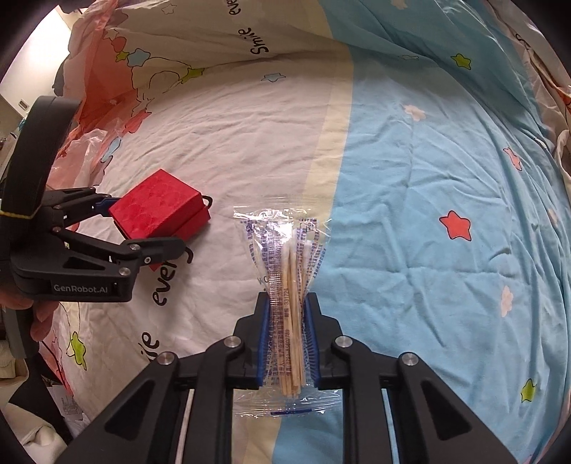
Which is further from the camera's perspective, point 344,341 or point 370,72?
point 370,72

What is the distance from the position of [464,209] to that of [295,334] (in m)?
0.18

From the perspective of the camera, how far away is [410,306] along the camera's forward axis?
13.4cm

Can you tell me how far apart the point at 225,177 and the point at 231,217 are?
0.05 meters

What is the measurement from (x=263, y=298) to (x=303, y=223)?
47mm

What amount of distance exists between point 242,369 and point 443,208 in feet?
0.62

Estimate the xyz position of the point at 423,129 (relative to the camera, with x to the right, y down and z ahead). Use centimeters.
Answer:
(15.0, -12.6, 18.0)

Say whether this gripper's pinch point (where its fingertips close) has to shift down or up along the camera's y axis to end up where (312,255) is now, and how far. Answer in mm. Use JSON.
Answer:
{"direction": "up", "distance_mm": 30}

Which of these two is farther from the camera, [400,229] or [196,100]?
[196,100]

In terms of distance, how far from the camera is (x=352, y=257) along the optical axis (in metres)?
0.15

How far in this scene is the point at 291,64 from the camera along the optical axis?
257mm

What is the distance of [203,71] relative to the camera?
1.026ft

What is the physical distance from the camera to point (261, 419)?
0.13 m

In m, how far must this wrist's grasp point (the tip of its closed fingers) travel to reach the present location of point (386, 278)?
0.07

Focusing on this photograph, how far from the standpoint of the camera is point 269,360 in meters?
0.10

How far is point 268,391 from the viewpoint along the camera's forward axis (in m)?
0.13

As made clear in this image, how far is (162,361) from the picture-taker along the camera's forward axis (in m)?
0.06

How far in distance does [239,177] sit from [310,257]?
0.12 meters

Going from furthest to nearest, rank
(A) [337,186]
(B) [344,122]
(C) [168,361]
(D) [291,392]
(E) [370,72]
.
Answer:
(E) [370,72] > (B) [344,122] > (A) [337,186] > (D) [291,392] > (C) [168,361]

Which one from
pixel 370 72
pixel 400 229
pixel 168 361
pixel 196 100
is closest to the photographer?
pixel 168 361

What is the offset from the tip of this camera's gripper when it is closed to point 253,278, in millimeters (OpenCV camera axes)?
(-26, -10, 36)

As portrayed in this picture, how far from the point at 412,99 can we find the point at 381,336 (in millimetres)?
269

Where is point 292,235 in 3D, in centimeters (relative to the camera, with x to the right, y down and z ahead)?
(0.3, -0.5, 11.8)

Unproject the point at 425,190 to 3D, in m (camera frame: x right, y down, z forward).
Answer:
(0.122, -0.047, 0.160)

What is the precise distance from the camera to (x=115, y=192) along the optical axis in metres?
0.24

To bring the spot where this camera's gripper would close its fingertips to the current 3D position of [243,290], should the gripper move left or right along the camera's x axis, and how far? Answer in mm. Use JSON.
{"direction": "left", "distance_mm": 34}

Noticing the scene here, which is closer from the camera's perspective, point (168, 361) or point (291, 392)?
point (168, 361)
